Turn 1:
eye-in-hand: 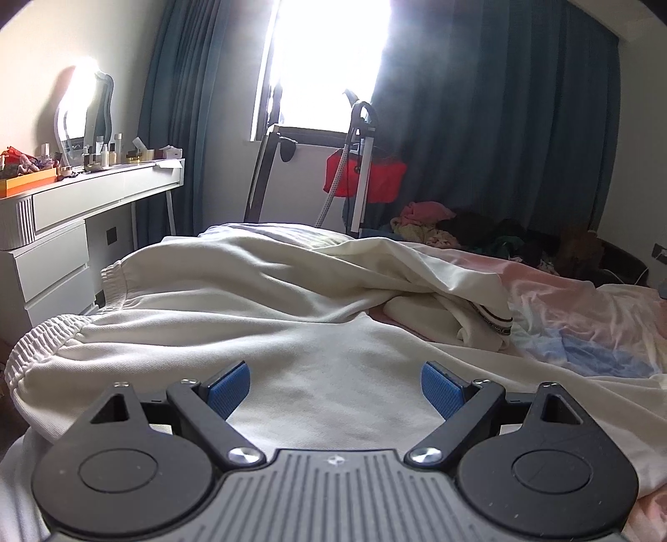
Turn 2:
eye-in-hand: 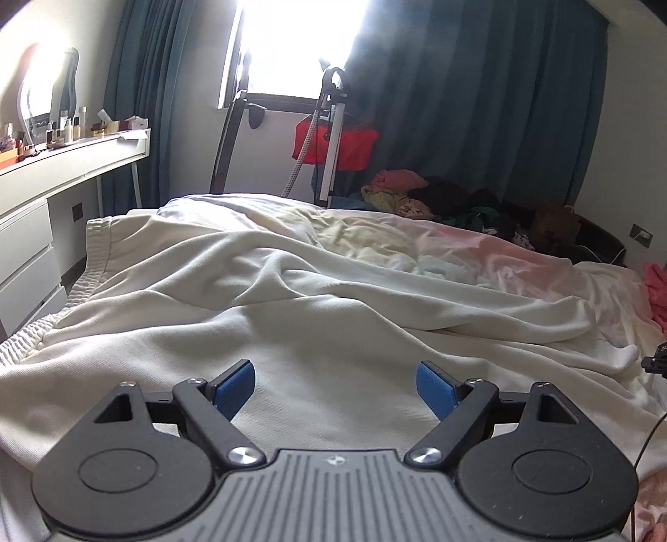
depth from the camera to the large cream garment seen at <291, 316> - 0.34 metres
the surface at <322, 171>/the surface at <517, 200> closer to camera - the surface at <322, 171>
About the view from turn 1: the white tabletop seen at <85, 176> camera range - 0.81 metres
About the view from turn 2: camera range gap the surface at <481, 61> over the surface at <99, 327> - 1.08 metres
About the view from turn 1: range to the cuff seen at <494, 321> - 0.43 metres
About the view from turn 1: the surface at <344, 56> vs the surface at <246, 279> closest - the surface at <246, 279>
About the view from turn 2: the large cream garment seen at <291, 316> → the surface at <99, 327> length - 0.21 metres
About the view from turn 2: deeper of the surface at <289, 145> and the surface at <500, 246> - the surface at <289, 145>
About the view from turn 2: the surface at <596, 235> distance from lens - 1.40 metres
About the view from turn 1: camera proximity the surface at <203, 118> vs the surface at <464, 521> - the surface at <464, 521>
